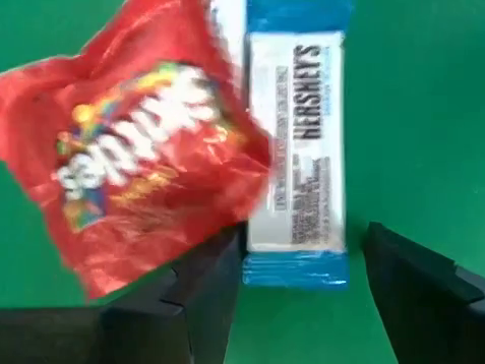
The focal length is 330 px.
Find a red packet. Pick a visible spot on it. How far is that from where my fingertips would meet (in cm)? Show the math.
Where the fingertips would meet: pixel (305, 237), depth ≈ 10.9 cm
Red packet: pixel (116, 125), depth ≈ 8.8 cm
Forward = object depth - fingertip depth = 8.8 - 10.9 = -2.1 cm
Right of the fingertips ≈ -5.3 cm
Down from the fingertips ≈ -3.3 cm
Total distance = √(forward² + right² + down²) = √((-2.1)² + (-5.3)² + (-3.3)²) = 6.6 cm
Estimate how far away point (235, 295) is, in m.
0.096
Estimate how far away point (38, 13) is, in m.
0.110
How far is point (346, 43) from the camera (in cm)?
11.5
